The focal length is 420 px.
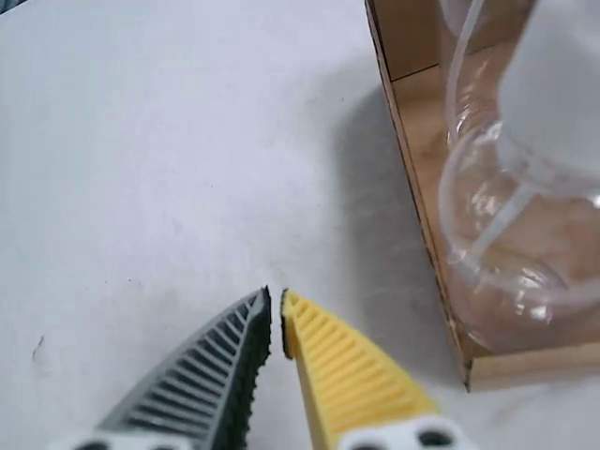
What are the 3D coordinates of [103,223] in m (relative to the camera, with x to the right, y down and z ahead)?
(-0.112, -0.001, 0.241)

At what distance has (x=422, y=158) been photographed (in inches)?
7.60

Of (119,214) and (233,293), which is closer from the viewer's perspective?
(233,293)

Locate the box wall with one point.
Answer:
(412, 169)

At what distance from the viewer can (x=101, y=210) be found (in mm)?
246

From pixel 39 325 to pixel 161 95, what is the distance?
0.152 metres

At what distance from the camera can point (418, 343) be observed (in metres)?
0.163

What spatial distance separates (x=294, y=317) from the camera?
12.1cm

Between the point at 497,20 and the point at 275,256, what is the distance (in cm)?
14.4

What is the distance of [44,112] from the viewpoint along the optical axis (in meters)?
0.302

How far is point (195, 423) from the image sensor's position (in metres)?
0.081

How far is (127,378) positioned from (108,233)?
3.23 inches

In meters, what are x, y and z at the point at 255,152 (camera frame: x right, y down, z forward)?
(-0.025, -0.040, 0.228)

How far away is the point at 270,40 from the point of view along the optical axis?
260 mm

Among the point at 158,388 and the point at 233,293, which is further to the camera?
the point at 233,293

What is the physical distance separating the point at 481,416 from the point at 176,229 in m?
0.162

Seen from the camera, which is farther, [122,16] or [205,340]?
[122,16]

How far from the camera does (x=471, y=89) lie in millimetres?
187
